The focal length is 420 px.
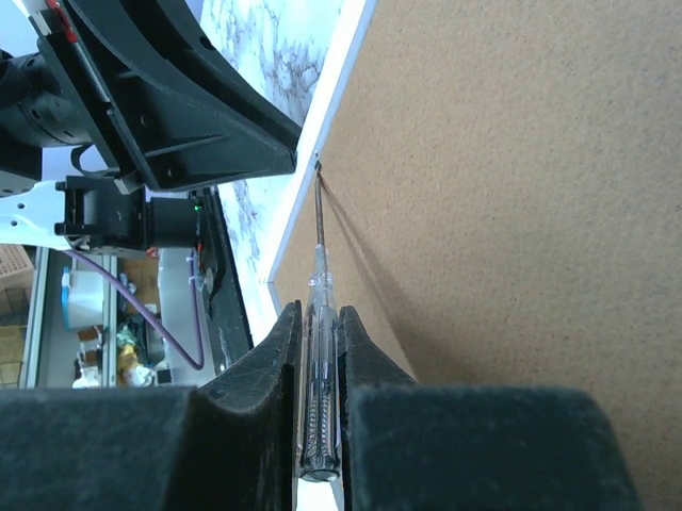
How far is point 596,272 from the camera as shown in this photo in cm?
8.9

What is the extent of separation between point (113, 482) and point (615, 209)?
0.096 metres

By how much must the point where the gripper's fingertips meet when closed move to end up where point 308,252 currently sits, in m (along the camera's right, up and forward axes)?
(-0.013, 0.022, 0.066)

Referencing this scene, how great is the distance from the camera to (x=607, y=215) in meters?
0.087

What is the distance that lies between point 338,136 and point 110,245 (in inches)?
14.26

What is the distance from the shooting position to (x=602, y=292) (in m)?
0.088

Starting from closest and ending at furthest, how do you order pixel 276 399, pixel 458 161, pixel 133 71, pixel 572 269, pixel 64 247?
pixel 276 399
pixel 572 269
pixel 458 161
pixel 133 71
pixel 64 247

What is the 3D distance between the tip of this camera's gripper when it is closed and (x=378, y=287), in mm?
24

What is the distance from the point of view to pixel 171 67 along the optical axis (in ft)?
0.650

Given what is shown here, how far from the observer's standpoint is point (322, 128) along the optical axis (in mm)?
193

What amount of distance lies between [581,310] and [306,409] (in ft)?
0.223

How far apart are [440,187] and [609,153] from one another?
0.051 metres

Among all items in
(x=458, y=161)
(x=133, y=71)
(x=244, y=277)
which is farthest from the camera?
(x=244, y=277)

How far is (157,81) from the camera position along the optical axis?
191 millimetres

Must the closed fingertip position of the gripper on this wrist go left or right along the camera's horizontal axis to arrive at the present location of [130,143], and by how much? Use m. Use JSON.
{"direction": "left", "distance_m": 0.105}

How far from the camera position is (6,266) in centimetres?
213.3

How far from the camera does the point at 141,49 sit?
19.1 cm

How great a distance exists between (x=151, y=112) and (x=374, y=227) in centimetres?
13.6

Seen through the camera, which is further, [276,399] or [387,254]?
[387,254]

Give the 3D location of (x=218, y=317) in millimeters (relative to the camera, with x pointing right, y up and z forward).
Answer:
(-142, -67, 473)

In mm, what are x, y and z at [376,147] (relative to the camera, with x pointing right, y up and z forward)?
(12, 43, 161)

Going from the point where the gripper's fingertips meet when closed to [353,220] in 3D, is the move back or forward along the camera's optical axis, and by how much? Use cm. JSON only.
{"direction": "forward", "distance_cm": 2.7}

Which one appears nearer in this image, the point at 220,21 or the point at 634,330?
the point at 634,330

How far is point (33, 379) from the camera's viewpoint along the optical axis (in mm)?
2042

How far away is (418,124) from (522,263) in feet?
0.200

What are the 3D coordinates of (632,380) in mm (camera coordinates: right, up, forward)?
(58, -25, 83)

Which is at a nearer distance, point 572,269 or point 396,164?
point 572,269
